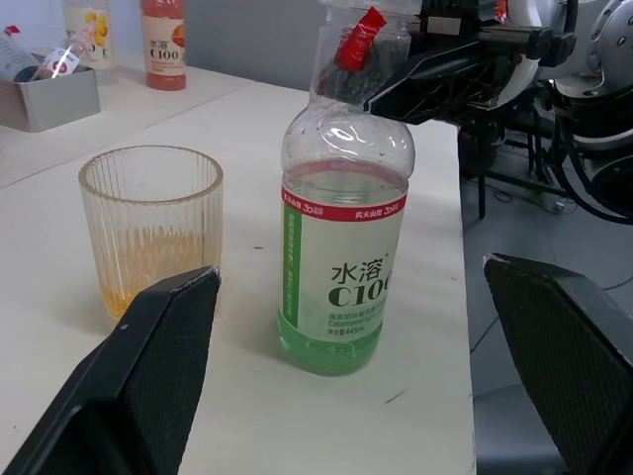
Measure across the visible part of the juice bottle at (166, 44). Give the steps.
True size ≈ 6.1 cm
Opposite edges: (144, 46), (184, 44)
Size in pixels = sqrt((184 - 144)^2 + (46 - 44)^2) = 40 px
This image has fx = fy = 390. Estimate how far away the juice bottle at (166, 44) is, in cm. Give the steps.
Depth = focal length * true size / size in pixels = 390 * 6.1 / 40 = 59.5 cm
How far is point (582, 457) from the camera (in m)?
0.066
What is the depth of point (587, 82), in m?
0.246
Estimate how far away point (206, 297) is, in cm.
9.0
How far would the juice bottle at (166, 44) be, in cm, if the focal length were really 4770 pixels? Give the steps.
Depth = focal length * true size / size in pixels = 4770 * 6.1 / 40 = 727.4 cm
